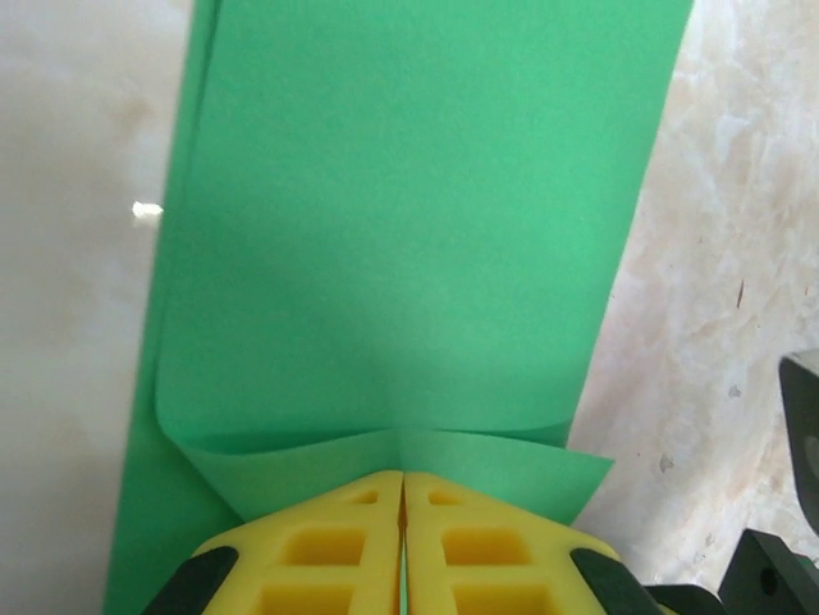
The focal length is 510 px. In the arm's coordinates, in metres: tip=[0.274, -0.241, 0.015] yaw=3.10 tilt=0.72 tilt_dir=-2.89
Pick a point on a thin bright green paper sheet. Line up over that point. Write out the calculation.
Thin bright green paper sheet: at (405, 180)
Where the gripper would land: (401, 492)
Error right in the image: about 0.001 m
Error up in the image: about 0.057 m
Image right, in the arm's axes = (cos(yaw), sin(yaw)) = (cos(3.10), sin(3.10)) = (-0.999, 0.042)
Image up, in the arm's axes = (-sin(yaw), cos(yaw)) = (-0.042, -0.999)
Move = error right * image right + error up * image up = 0.001 * (-0.999, 0.042) + 0.057 * (-0.042, -0.999) = (-0.003, -0.057) m
Goal = tip + move = (0.274, -0.241) + (-0.003, -0.057) = (0.271, -0.298) m
Length of the move = sqrt((-0.003)^2 + (-0.057)^2) = 0.057 m
Already lined up (within 0.02 m)? 0.057 >= 0.02, so no
